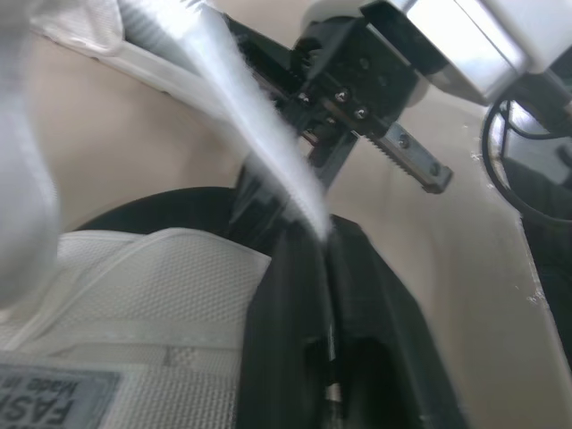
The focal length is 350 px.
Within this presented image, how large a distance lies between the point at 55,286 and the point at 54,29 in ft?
0.61

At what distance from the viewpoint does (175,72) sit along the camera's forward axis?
0.20 meters

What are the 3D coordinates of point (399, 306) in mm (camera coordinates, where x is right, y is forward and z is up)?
(20, 63, -17)

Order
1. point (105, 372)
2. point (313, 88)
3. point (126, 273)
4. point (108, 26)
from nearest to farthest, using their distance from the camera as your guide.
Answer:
point (105, 372) < point (126, 273) < point (313, 88) < point (108, 26)

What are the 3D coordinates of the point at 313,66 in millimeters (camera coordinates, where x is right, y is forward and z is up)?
(9, 128, 53)

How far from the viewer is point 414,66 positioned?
122 millimetres

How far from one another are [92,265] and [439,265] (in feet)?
0.61

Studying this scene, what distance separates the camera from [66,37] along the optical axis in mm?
202

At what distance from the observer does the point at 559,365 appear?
0.624ft

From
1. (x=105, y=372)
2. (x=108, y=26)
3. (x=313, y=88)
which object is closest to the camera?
(x=105, y=372)

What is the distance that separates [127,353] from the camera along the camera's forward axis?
68 mm

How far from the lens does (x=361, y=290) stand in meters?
0.06

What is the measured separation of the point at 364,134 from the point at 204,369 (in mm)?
101

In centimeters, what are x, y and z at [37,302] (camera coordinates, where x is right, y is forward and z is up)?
(-6.0, 8.4, -2.2)

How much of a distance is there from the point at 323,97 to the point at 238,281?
7.6cm

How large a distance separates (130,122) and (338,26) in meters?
0.14

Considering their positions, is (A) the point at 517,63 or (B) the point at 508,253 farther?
(B) the point at 508,253

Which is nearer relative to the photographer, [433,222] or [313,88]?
[313,88]

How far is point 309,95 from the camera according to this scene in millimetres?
132

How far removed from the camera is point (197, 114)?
227 millimetres

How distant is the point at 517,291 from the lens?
0.22 metres

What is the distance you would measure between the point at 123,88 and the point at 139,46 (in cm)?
3.4
